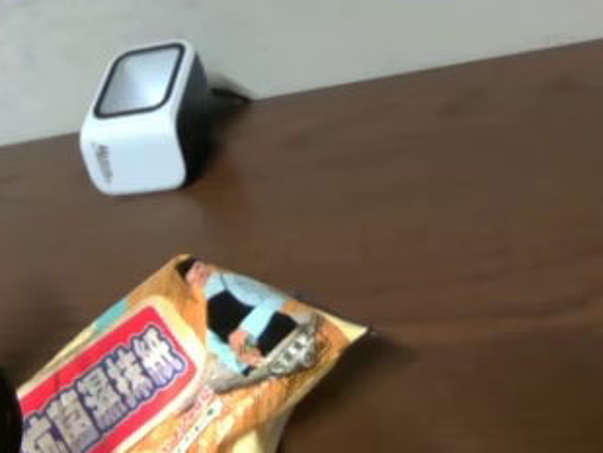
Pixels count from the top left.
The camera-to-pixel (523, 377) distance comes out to 28 cm.
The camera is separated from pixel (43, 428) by 25 cm.
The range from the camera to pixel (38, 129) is 69 cm.
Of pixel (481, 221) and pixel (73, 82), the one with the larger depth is pixel (73, 82).
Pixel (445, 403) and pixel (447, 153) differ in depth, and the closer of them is pixel (445, 403).
